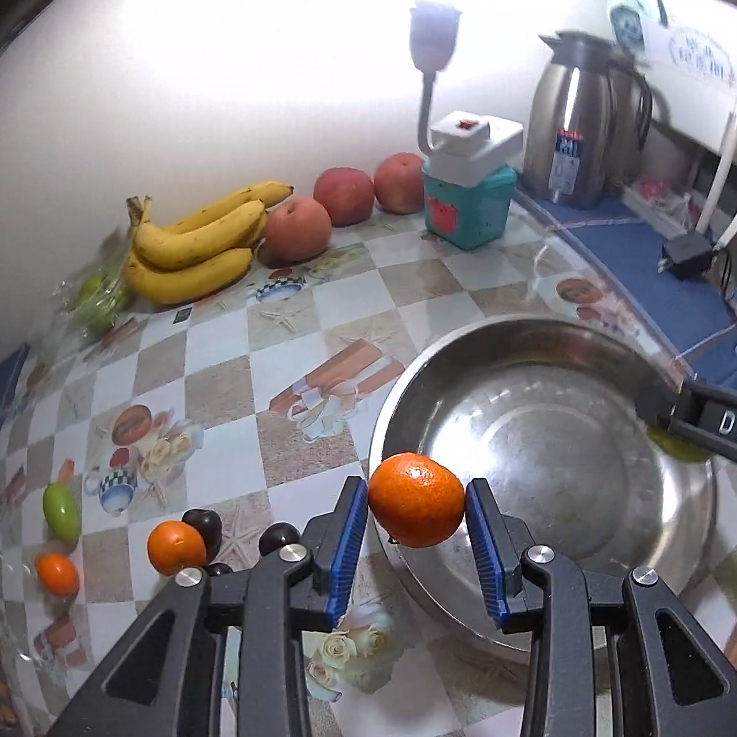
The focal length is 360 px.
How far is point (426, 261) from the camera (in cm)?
33.3
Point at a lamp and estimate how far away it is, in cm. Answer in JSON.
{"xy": [466, 208], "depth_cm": 30.5}
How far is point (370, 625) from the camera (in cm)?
16.8
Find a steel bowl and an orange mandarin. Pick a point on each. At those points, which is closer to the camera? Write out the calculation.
Steel bowl: at (550, 356), depth ~ 25.5 cm
Orange mandarin: at (416, 501), depth ~ 11.2 cm
Comparison: 11.2 < 25.5
Closer to the camera: orange mandarin
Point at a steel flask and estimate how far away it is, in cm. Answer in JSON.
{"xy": [570, 119], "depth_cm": 32.3}
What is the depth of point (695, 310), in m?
0.30
